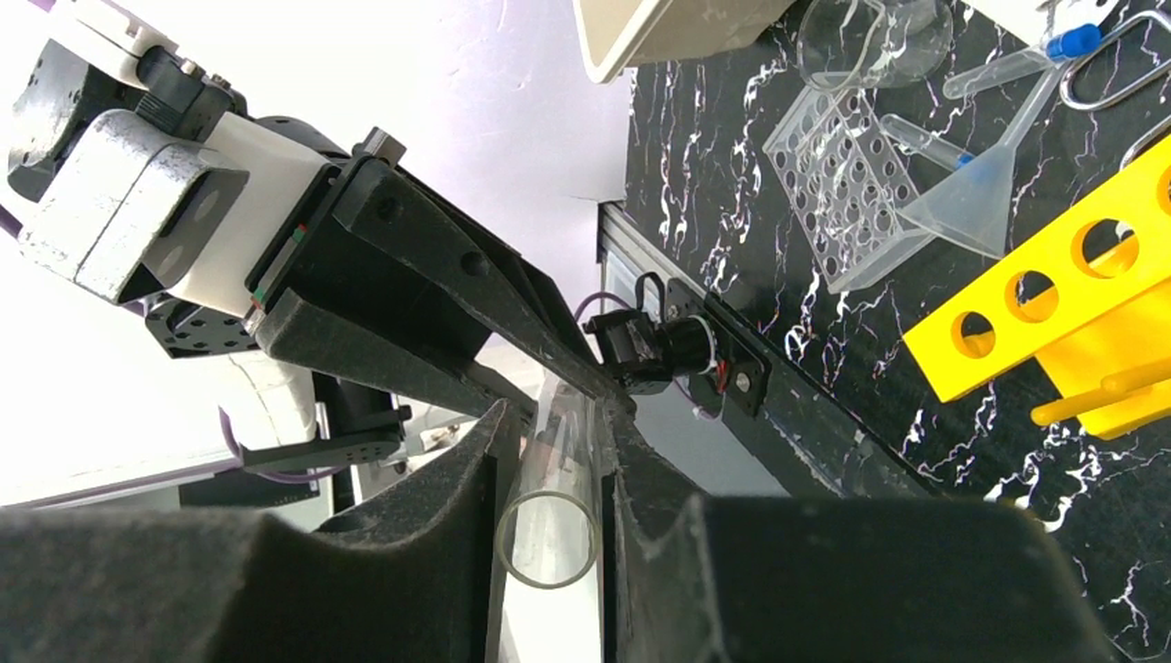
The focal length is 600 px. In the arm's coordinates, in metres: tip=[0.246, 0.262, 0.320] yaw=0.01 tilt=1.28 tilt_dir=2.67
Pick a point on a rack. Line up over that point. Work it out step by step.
Rack: pixel (1079, 296)
Spot straight below the gripper: (1117, 307)
Offset right in the image ≈ -0.013 m
Offset up in the image ≈ 0.000 m
Image right, in the arm's axes = (cos(yaw), sin(yaw)) = (cos(0.01), sin(0.01)) = (1.000, 0.010)
Image up, in the arm's axes = (-sin(yaw), cos(yaw)) = (-0.010, 1.000)
Move = offset right × image right + offset up × image up = -0.013 × (1.000, 0.010) + 0.000 × (-0.010, 1.000) = (-0.013, 0.000) m
Target = tip + move = (0.246, 0.262) + (-0.013, 0.000) = (0.233, 0.262) m
Length of the move = √((-0.013)² + 0.000²) = 0.013 m
Lined up before the move (within 0.02 m)? 0.013 < 0.02, so yes
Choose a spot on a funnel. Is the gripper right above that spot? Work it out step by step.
Funnel: pixel (967, 207)
Spot straight below the gripper: (1117, 307)
Offset right in the image ≈ -0.112 m
Offset up in the image ≈ 0.010 m
Image right, in the arm's axes = (cos(yaw), sin(yaw)) = (cos(0.01), sin(0.01)) = (1.000, 0.010)
Image up, in the arm's axes = (-sin(yaw), cos(yaw)) = (-0.010, 1.000)
Move = offset right × image right + offset up × image up = -0.112 × (1.000, 0.010) + 0.010 × (-0.010, 1.000) = (-0.112, 0.009) m
Target = tip + move = (0.246, 0.262) + (-0.112, 0.009) = (0.134, 0.271) m
Length of the move = √((-0.112)² + 0.009²) = 0.112 m
Lined up (within 0.02 m)? 0.112 ≥ 0.02, so no
